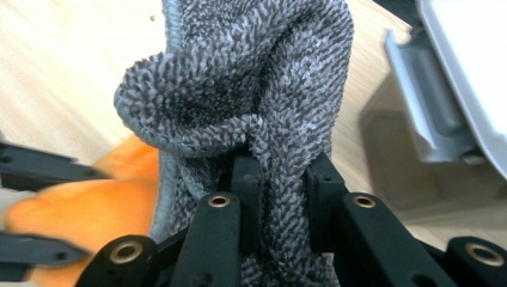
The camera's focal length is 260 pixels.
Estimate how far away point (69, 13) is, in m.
0.275
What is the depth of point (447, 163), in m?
0.155
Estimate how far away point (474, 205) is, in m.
0.153
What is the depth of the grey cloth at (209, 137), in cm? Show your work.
True span ≈ 6.3 cm
Edge pixels: (136, 133), (330, 145)
Span in pixels = √((330 − 136)² + (145 − 133)²) = 194 px
Depth = focal length × true span / span in pixels = 260 × 6.3 / 194 = 8.4 cm
